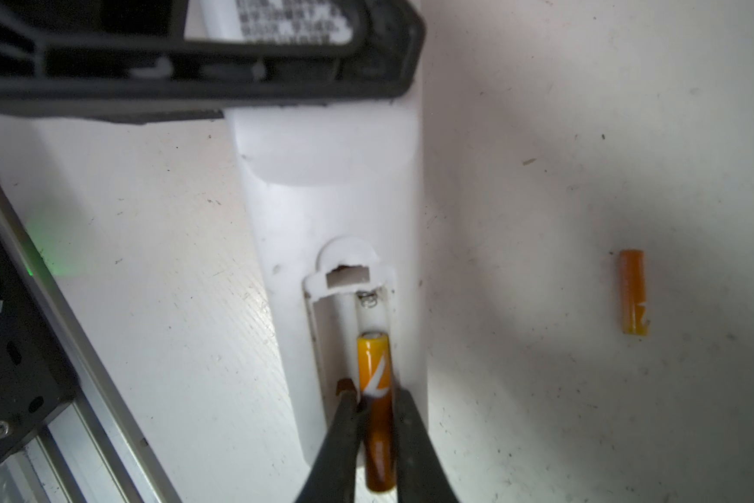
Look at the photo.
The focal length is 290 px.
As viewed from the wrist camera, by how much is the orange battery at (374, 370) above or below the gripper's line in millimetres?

up: 15

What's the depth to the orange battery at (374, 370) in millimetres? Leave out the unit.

88

